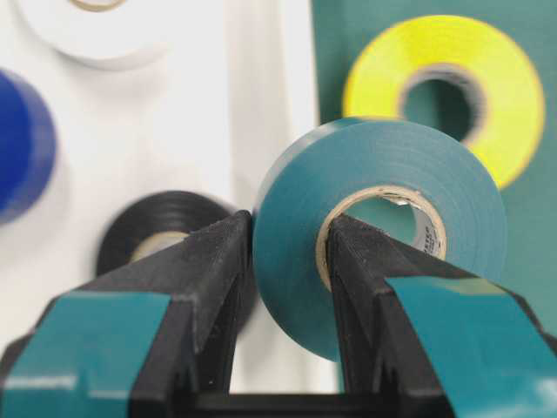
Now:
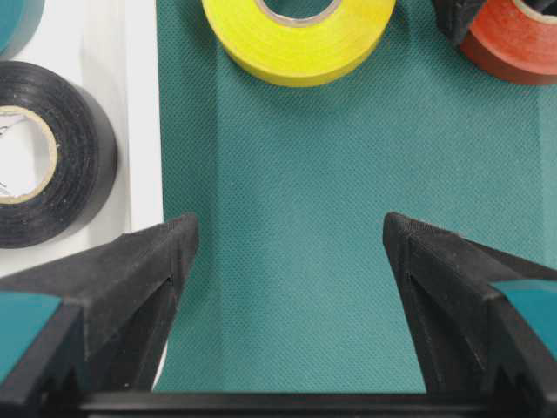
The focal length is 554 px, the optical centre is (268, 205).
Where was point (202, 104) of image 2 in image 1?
hidden
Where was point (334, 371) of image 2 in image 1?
out of view
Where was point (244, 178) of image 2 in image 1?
hidden
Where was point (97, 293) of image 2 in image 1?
on the gripper
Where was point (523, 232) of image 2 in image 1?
out of view
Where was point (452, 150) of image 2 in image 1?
out of view
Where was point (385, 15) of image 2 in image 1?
[529, 147]
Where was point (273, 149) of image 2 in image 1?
hidden
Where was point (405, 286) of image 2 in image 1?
on the gripper
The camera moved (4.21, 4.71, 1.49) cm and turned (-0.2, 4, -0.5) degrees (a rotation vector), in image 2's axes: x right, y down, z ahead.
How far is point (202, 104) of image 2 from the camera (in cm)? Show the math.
In image 1: hidden, so can't triangulate
Estimated depth ≈ 22.4 cm
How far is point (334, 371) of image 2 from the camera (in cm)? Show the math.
In image 1: out of view, so can't triangulate
Estimated depth ≈ 22.1 cm
